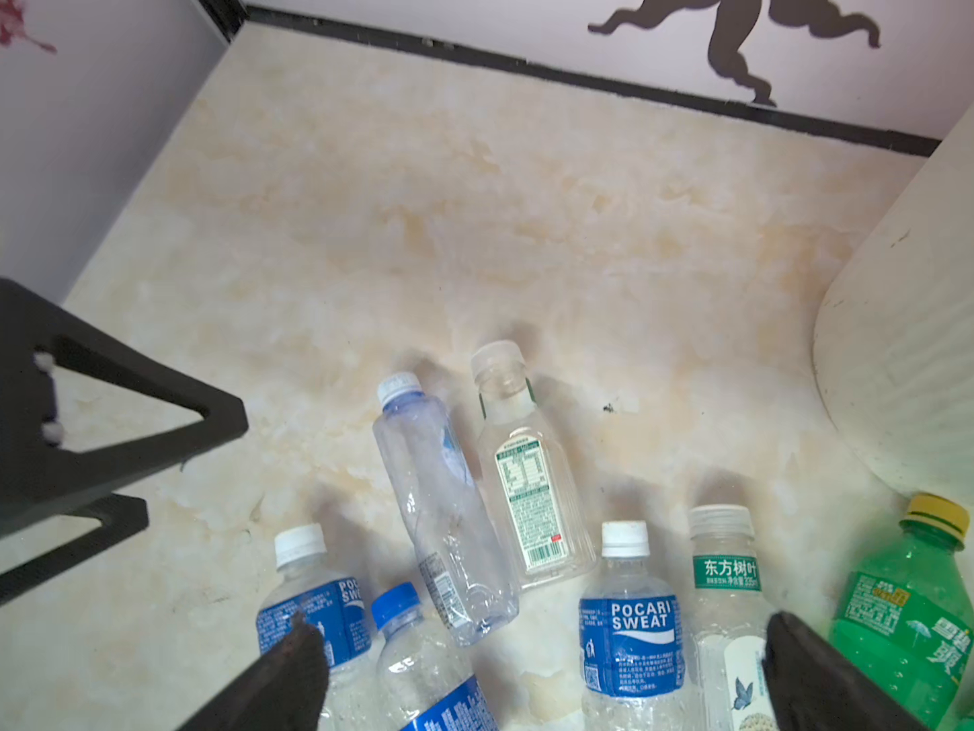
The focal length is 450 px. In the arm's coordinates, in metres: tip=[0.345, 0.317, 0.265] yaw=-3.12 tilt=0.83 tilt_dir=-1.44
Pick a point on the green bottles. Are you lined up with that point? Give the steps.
Green bottles: pixel (901, 615)
Spot straight below the gripper: (581, 587)
Error right in the picture ≈ 0.180 m
Error up in the picture ≈ -0.012 m
Picture right, in the arm's axes = (cos(yaw), sin(yaw)) = (cos(-3.12), sin(-3.12)) = (-1.000, -0.022)
Picture up, in the arm's axes = (-sin(yaw), cos(yaw)) = (0.022, -1.000)
Move = error right × picture right + error up × picture up = 0.180 × (-1.000, -0.022) + (-0.012) × (0.022, -1.000) = (-0.180, 0.008) m
New position = tip + move = (0.345, 0.317) + (-0.180, 0.008) = (0.165, 0.325) m
Distance to move = √((-0.180)² + 0.008²) = 0.180 m
Lined up (within 0.02 m)? 0.180 ≥ 0.02, so no
